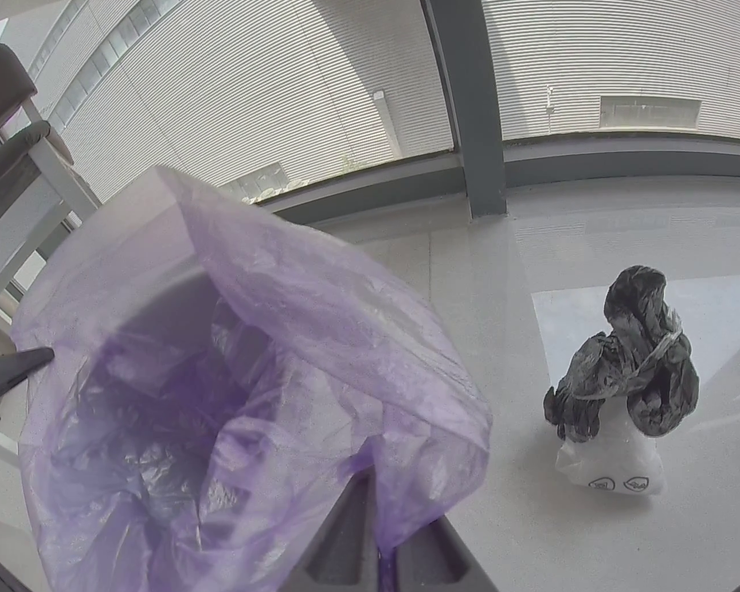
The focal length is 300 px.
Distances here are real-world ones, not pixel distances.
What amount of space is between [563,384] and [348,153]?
23.62 inches

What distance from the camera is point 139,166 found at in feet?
2.25

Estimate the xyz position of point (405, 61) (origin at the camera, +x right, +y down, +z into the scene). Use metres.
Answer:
(0.060, -0.426, 0.458)

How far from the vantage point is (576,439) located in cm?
19.2

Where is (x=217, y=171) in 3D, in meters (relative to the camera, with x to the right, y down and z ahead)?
(-0.390, -0.322, 0.688)

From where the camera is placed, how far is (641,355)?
0.483 ft

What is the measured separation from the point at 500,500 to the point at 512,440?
60 millimetres

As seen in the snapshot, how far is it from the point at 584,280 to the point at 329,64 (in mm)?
569

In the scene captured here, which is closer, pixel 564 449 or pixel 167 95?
pixel 564 449

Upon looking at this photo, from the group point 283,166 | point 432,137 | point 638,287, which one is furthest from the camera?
point 283,166

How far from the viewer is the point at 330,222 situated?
0.67 m

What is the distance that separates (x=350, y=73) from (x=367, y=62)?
3.8 centimetres

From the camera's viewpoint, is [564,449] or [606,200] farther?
[606,200]

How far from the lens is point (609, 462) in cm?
17.4

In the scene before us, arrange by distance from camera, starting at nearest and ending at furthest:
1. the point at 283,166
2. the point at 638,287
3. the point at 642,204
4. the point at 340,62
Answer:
the point at 638,287, the point at 642,204, the point at 340,62, the point at 283,166

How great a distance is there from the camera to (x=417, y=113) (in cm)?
53.0

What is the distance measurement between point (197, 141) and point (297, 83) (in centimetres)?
29.9

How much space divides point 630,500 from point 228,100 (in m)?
0.90

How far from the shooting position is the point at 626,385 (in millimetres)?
153

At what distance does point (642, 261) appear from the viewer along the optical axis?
32.6 cm

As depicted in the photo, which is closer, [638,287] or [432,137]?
[638,287]

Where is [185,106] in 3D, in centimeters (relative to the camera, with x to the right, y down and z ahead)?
(-42.4, -44.0, 55.8)

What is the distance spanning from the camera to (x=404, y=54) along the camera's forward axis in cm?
45.0
